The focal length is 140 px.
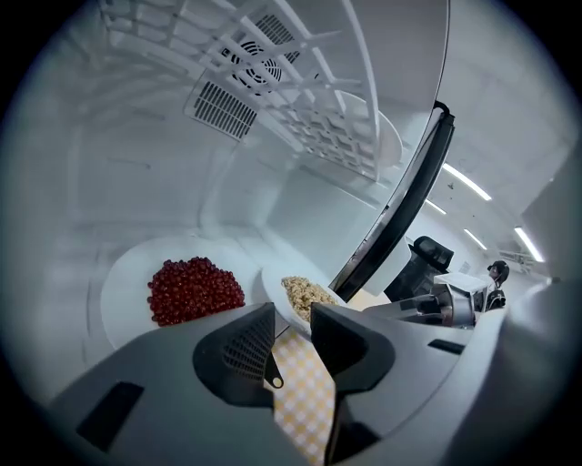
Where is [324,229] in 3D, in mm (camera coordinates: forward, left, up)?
(263, -62, 10)

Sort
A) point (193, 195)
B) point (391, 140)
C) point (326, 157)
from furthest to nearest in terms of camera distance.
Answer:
point (326, 157)
point (193, 195)
point (391, 140)

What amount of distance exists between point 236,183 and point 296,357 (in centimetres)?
29.3

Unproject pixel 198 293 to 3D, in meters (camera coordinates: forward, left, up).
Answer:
(0.103, 0.083, -0.052)

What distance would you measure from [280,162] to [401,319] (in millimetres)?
325

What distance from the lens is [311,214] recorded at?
276 millimetres

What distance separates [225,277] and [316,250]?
184 millimetres

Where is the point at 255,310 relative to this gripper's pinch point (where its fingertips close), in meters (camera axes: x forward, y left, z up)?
(-0.016, 0.036, -0.004)

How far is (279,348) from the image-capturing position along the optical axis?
0.163m

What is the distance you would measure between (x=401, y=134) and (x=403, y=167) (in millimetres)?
64

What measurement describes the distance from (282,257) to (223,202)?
0.148 m

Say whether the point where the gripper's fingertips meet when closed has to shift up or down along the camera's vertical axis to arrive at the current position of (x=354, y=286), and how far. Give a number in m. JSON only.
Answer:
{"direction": "down", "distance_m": 0.050}

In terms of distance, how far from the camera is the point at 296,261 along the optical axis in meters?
0.270

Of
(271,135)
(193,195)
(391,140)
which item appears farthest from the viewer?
(271,135)

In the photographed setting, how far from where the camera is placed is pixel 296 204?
29.2cm

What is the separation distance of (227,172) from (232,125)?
73 mm

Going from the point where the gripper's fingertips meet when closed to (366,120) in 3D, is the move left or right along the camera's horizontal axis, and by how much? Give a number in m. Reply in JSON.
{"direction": "right", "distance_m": 0.052}

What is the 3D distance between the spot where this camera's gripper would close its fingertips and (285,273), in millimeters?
110

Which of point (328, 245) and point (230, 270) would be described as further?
point (328, 245)

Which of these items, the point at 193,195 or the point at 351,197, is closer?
the point at 193,195

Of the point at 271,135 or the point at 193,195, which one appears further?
the point at 271,135

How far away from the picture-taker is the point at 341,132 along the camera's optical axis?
0.415ft

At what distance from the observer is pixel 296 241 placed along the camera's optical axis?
0.297 meters

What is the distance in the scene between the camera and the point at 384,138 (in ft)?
0.337

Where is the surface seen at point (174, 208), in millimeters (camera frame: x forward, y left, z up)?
(164, 174, 39)

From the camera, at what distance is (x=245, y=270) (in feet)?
0.537

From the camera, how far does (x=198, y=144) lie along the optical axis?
0.470ft
